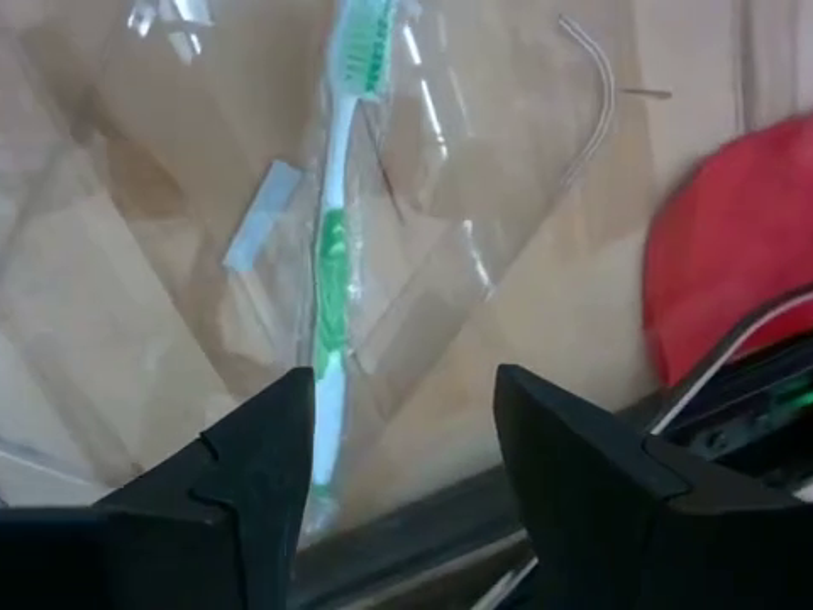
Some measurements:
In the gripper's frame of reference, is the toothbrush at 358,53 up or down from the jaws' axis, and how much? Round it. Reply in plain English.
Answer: 3 in up relative to the gripper axis.
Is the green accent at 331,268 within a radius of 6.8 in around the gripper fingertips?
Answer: Yes.
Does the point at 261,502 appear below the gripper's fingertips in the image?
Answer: Yes.
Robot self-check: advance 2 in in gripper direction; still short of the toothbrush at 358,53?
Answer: Yes.
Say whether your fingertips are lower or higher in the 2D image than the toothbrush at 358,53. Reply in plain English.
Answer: The fingertips are lower in the 2D image.
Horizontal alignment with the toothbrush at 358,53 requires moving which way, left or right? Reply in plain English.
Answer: That's left.
